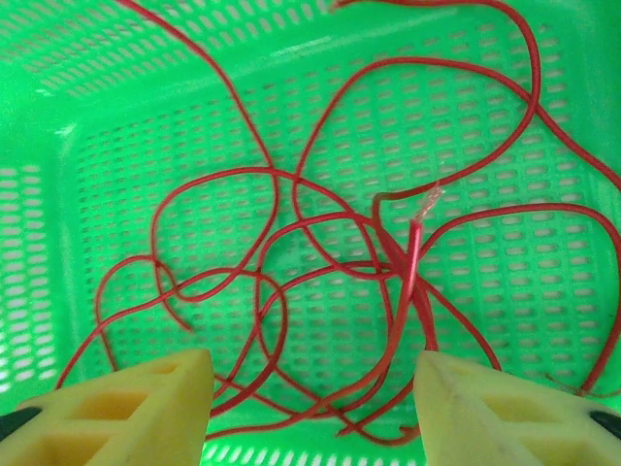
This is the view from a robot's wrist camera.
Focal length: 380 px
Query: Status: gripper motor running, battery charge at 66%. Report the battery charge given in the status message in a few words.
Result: 66% battery charge
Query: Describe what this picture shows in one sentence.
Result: Several thin red cords lie tangled in a green plastic basket, with two yellow gripper fingers at the bottom of the view.
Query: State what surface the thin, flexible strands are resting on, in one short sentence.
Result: They are resting on the perforated bottom of a plastic container.
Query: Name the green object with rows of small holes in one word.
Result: Basket
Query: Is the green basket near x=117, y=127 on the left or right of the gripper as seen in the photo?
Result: I'd say left.
